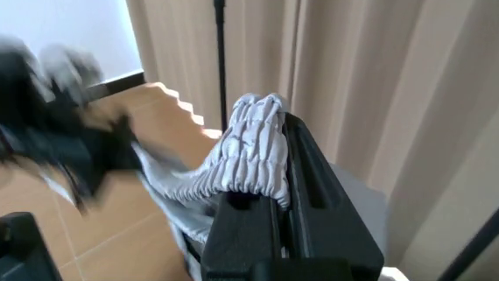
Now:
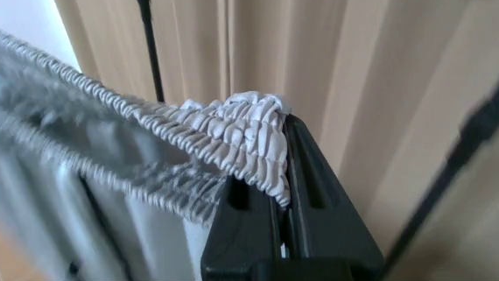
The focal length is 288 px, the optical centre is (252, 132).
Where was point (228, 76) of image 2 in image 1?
[290, 79]
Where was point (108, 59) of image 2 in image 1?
[174, 59]
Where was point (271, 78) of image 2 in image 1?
[334, 83]
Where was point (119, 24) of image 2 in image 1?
[190, 27]
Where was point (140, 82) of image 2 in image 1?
[202, 82]
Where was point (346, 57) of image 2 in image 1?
[417, 64]
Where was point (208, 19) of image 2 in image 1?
[278, 24]
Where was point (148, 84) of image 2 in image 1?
[209, 84]
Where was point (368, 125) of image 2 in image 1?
[433, 135]
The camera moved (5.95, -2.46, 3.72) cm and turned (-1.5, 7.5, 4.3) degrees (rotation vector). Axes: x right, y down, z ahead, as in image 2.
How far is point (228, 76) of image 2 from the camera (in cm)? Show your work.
Same point in image 1: (290, 79)
Lens distortion: small
Without the rotation = (290, 79) rotated by (1.5, -7.5, -4.3) degrees = (248, 70)
Shift in x = 248 − 228 = 20 px
Pixels from centre = 248 − 252 = -4 px
Depth = (focal length × move right − pixels from centre × move ahead) ÷ shift = (288 × 5.95 − (-4) × 3.72) ÷ 20 = (1713.6 − (-14.88)) ÷ 20 = 1728.48 ÷ 20 = 86.4 cm
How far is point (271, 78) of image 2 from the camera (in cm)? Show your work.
Same point in image 1: (334, 83)
Lens distortion: small
Without the rotation = (334, 83) rotated by (1.5, -7.5, -4.3) degrees = (291, 72)
Shift in x = 291 − 271 = 20 px
Pixels from centre = 291 − 252 = 39 px
Depth = (focal length × move right − pixels from centre × move ahead) ÷ shift = (288 × 5.95 − 39 × 3.72) ÷ 20 = (1713.6 − 145.08) ÷ 20 = 1568.52 ÷ 20 = 78.4 cm
